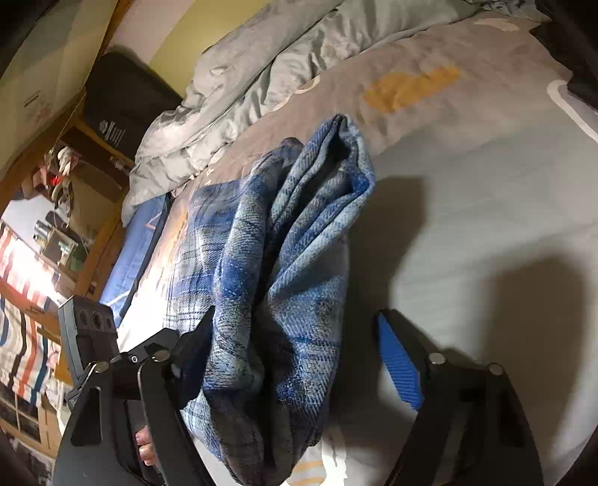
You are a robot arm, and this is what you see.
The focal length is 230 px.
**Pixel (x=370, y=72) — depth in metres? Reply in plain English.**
From where the picture was taken, pixel (x=370, y=72) is about 0.278 m away.

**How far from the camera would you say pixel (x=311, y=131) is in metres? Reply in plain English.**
Measured from the camera, pixel (x=311, y=131) is 0.303 m away.

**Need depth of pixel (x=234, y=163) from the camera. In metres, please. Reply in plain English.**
The estimated depth of pixel (x=234, y=163) from the camera is 0.496 m.

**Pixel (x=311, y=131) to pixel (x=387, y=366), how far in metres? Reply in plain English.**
The direct distance between pixel (x=311, y=131) and pixel (x=387, y=366) works out to 0.311 m.

